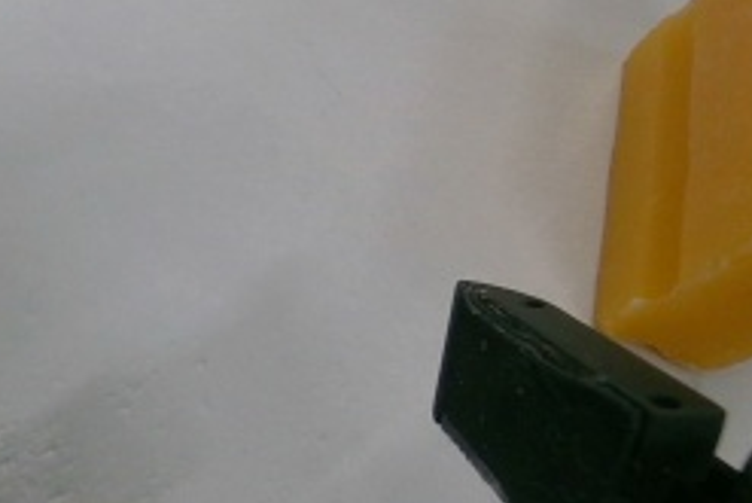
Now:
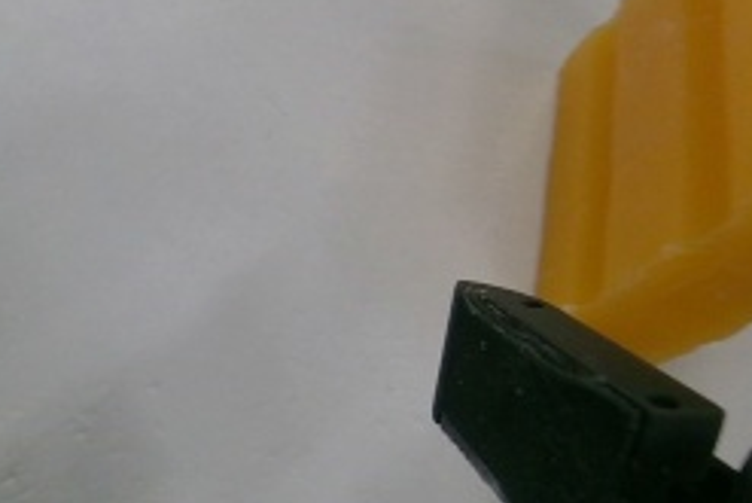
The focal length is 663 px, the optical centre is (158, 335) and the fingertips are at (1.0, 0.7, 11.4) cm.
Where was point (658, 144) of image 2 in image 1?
[745, 130]
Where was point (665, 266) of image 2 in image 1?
out of view
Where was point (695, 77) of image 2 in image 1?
out of view
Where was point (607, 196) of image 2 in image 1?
[682, 186]
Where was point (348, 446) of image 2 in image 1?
[402, 434]
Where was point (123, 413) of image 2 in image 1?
[167, 390]
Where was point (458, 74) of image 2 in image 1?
[518, 62]
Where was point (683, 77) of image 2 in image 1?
out of view
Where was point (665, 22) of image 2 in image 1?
[751, 7]
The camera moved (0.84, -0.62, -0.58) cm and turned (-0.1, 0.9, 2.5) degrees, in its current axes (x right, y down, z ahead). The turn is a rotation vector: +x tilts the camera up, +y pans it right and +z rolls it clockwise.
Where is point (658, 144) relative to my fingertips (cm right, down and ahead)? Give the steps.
Match in image 1: (745, 130)
Lens distortion: small
With the camera's turn undone = (745, 130) rotated by (0.1, -0.9, -2.5) degrees = (718, 107)
Parallax in x = 718 - 658 = 60 px
Pixels from centre = 718 - 158 = 560 px
Depth = (focal length · move right - pixels from centre · move ahead) / parallax = (663 · 0.84 - 560 · (-0.58)) / 60 = (556.92 - (-324.8)) / 60 = 881.72 / 60 = 14.7 cm
Right of the camera = (x - centre x) · depth / focal length = (658 - 158) · 14.7 / 663 = 11.1 cm
Down from the camera = (y - centre y) · depth / focal length = (144 - 335) · 14.7 / 663 = -4.2 cm
Offset = (right, down, depth) - fingertips = (11.1, -4.2, 14.7) - (1.0, 0.7, 11.4) = (10.1, -4.9, 3.3) cm
Would closing now pinch that exact spot? no
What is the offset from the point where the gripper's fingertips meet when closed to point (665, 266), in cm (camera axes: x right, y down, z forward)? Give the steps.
Match in image 1: out of view, so can't triangulate
Depth by eye ≈ 13.4 cm
Right of the camera ≈ 10.4 cm
Down from the camera ≈ -1.4 cm
Offset = (right, down, depth) - fingertips = (10.4, -1.4, 13.4) - (1.0, 0.7, 11.4) = (9.4, -2.1, 2.0) cm
Would closing now pinch that exact spot? no
